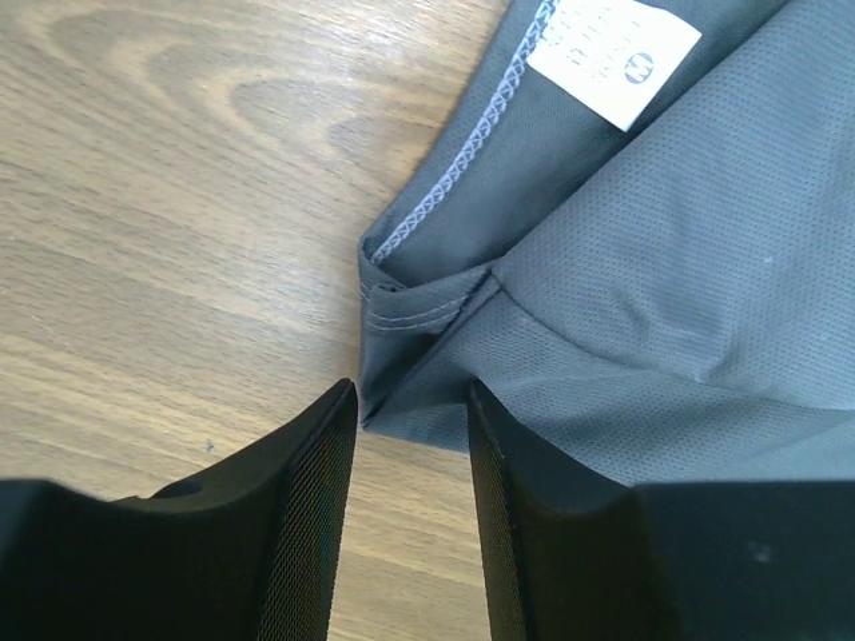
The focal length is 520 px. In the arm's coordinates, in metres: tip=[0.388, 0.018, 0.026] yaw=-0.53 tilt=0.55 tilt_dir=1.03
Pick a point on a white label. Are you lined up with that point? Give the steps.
White label: pixel (609, 52)
Going straight down, the gripper lands at: (408, 389)
Error right in the picture ≈ 0.051 m
Error up in the picture ≈ 0.088 m
Picture right, in the arm's axes = (cos(yaw), sin(yaw)) = (cos(-0.53), sin(-0.53)) = (0.863, -0.506)
Picture up, in the arm's axes = (-sin(yaw), cos(yaw)) = (0.506, 0.863)
Move = error right * picture right + error up * picture up = 0.051 * (0.863, -0.506) + 0.088 * (0.506, 0.863) = (0.089, 0.050) m
Target = tip + move = (0.388, 0.018) + (0.089, 0.050) = (0.477, 0.068) m
Length of the move = sqrt(0.089^2 + 0.050^2) = 0.102 m
Lined up (within 0.02 m)? 0.102 >= 0.02, so no
